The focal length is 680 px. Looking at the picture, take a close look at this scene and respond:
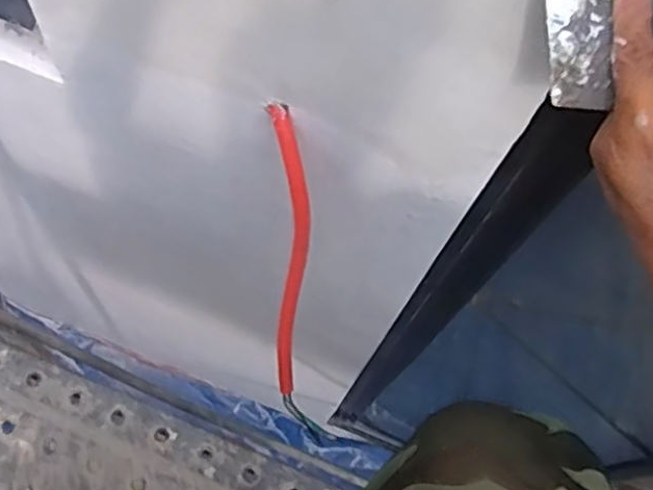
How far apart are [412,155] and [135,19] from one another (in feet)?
1.06

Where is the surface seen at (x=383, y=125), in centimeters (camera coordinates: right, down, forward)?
(5.7, -12.0, 68.6)

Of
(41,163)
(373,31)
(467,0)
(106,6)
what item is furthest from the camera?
(41,163)

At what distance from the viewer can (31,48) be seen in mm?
892

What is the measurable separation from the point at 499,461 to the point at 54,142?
1075mm

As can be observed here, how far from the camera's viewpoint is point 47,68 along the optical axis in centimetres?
86.5

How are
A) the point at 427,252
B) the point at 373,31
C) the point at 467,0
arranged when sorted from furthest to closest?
the point at 427,252 → the point at 373,31 → the point at 467,0

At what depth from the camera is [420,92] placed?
614 mm

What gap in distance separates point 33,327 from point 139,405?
48.6cm

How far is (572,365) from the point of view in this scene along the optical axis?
2369 millimetres

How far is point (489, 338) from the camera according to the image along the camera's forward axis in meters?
2.49

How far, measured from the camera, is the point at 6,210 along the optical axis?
1.73m

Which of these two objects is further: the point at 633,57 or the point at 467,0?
the point at 467,0

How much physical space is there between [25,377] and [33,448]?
0.250ft

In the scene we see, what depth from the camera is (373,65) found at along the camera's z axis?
61.2 centimetres

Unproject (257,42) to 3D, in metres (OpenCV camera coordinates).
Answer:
(-0.068, -0.198, 0.660)

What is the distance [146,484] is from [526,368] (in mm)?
1974

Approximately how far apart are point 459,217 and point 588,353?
5.761ft

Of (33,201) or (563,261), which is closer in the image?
(33,201)

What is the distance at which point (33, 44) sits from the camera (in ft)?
2.94

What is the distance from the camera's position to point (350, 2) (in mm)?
565

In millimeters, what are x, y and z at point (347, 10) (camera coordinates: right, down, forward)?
(18, -197, 575)

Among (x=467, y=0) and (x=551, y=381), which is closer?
(x=467, y=0)
